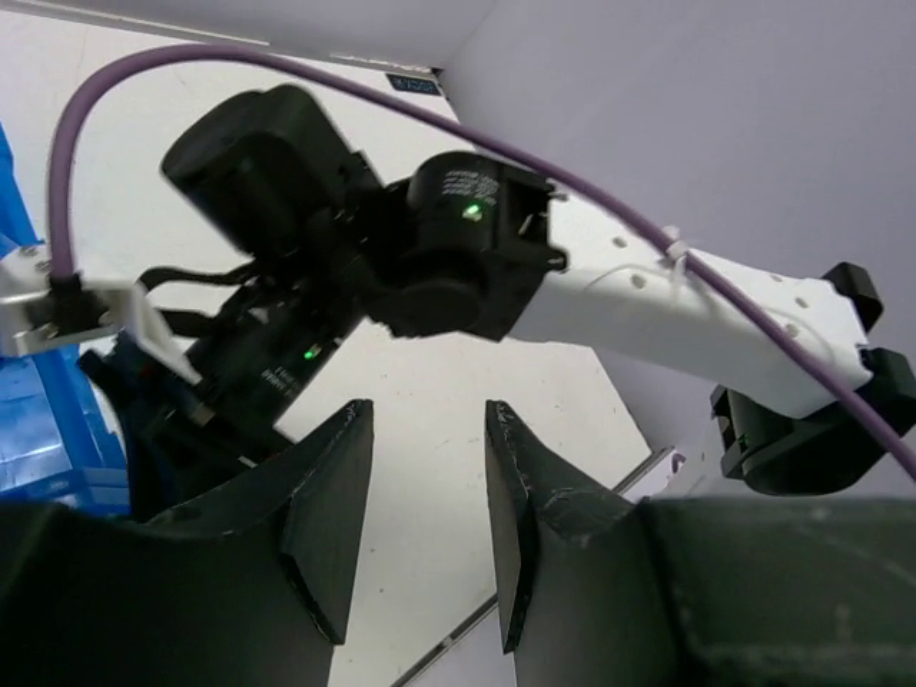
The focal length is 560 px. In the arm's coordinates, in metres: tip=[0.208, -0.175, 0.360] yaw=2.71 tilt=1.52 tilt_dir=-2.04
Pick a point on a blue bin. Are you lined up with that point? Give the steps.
Blue bin: pixel (62, 457)
Spot straight below the gripper: (132, 612)
Gap right in the picture ~ -0.075 m
Gap up in the picture ~ 0.091 m
Picture right, in the arm's axes = (cos(yaw), sin(yaw)) = (cos(2.71), sin(2.71)) = (-0.908, 0.418)
Picture up, in the arm's axes = (-sin(yaw), cos(yaw)) = (-0.418, -0.908)
Move = gap right * picture right + gap up * picture up = -0.075 * (-0.908, 0.418) + 0.091 * (-0.418, -0.908) = (0.030, -0.114) m
Goal = tip + move = (0.208, -0.175) + (0.030, -0.114) = (0.238, -0.289) m
Distance to move = sqrt(0.030**2 + (-0.114)**2) = 0.118 m
Lined up (within 0.02 m)? 0.118 >= 0.02, so no
